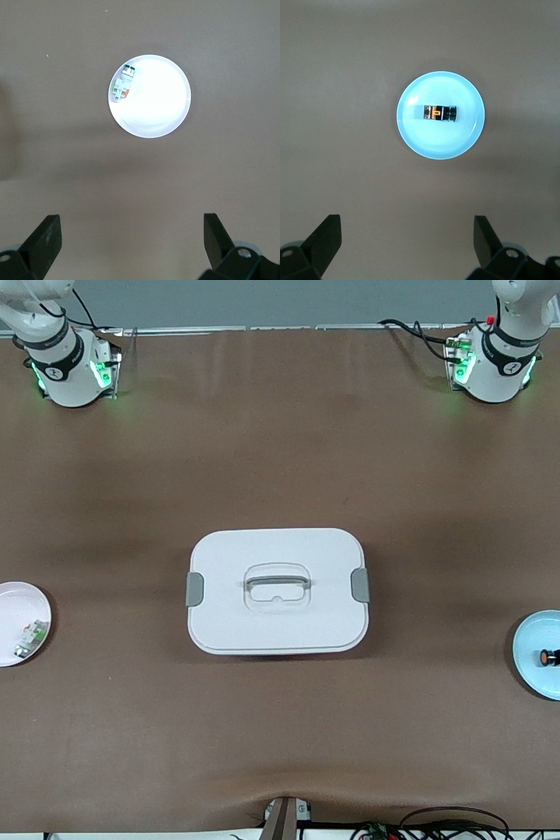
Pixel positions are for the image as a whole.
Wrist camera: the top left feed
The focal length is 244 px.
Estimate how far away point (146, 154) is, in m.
0.582
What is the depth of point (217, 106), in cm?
56.0
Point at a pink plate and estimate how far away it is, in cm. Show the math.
Pixel: (156, 104)
Endpoints: (108, 96), (191, 96)
Size in the image = 191 - 108 = 83 px
Actual size: about 18.6 cm
Depth = focal length * actual size / size in the image = 244 * 18.6 / 83 = 54.7 cm
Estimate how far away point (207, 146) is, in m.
0.575
